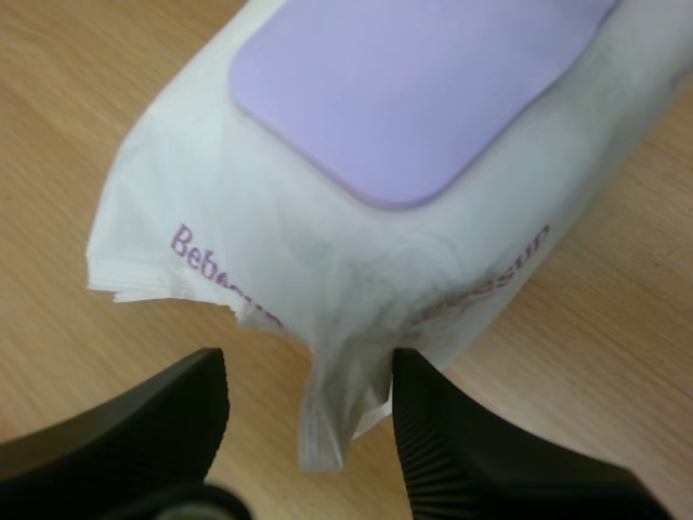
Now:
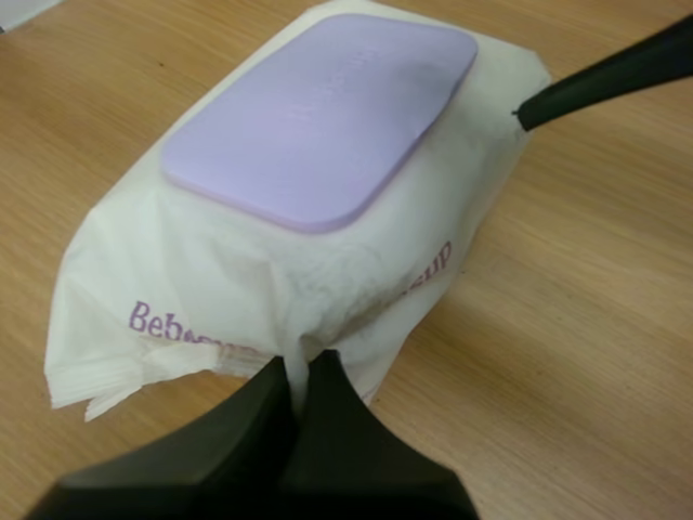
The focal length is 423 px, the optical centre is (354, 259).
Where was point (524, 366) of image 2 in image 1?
[640, 256]
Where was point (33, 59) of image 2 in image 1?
out of view
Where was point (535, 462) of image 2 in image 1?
[639, 353]
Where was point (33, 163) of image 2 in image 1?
[126, 18]
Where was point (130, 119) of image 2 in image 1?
out of view
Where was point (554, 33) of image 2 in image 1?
out of view
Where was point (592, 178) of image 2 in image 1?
out of view
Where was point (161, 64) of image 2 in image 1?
out of view
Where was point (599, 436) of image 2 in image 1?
out of view
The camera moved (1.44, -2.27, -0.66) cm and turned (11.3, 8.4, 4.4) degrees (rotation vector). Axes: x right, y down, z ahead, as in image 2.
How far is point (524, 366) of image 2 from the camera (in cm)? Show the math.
Match in image 1: (640, 256)
Lens distortion: small
Corrected for the turn = (640, 256) rotated by (-11.3, -8.4, -4.4) degrees = (562, 319)
Shift in y = 319 - 366 = -47 px
Pixels from centre = 319 - 259 = 60 px
Depth = (focal length · move down - pixels from centre · move ahead) / shift = (423 · (-2.27) - 60 · (-0.66)) / (-47) = (-960.21 - (-39.6)) / (-47) = -920.61 / (-47) = 19.6 cm
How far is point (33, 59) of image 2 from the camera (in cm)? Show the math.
Match in image 1: out of view, so can't triangulate
Depth by eye ≈ 28.5 cm
